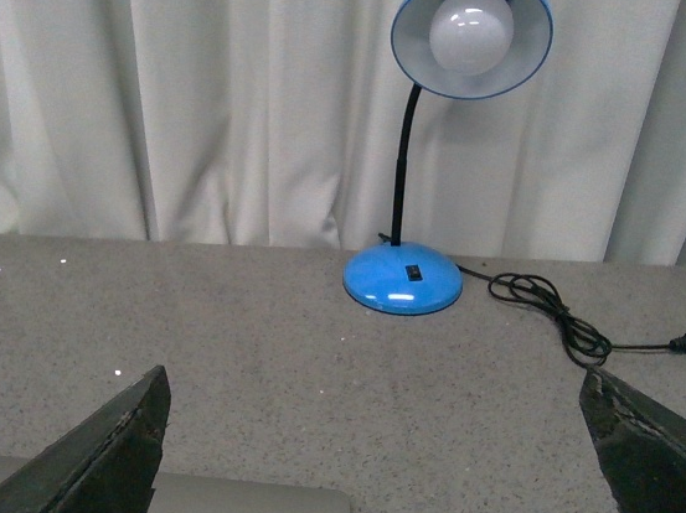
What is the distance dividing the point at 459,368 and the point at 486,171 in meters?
0.257

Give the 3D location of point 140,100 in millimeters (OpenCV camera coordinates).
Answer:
(-249, -192, 601)

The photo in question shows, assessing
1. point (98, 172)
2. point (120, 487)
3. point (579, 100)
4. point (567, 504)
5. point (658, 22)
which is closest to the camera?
point (120, 487)

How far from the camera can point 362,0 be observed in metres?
0.539

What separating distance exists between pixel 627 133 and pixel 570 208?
106mm

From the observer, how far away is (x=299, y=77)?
1.793 feet

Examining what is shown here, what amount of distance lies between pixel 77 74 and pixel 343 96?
1.016ft

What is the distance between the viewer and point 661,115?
57.8cm

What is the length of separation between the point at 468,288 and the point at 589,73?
268 millimetres

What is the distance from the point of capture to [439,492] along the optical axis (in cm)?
35.2

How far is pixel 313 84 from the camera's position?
21.81 inches

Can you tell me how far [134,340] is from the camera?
49.5cm

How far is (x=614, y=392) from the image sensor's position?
9.2 centimetres

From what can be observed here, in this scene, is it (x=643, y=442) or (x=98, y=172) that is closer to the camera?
(x=643, y=442)

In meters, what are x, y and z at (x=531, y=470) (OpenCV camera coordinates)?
(0.141, 0.161, 0.370)

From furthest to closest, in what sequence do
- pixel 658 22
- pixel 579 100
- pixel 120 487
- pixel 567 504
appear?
pixel 579 100
pixel 658 22
pixel 567 504
pixel 120 487

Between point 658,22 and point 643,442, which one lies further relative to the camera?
point 658,22

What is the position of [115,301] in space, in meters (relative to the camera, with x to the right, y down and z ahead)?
(-0.260, 0.052, 0.554)

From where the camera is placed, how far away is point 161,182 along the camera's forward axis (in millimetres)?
633

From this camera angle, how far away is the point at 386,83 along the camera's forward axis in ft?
1.850

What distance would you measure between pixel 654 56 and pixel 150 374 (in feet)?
1.982

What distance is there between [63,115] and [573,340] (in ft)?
2.047
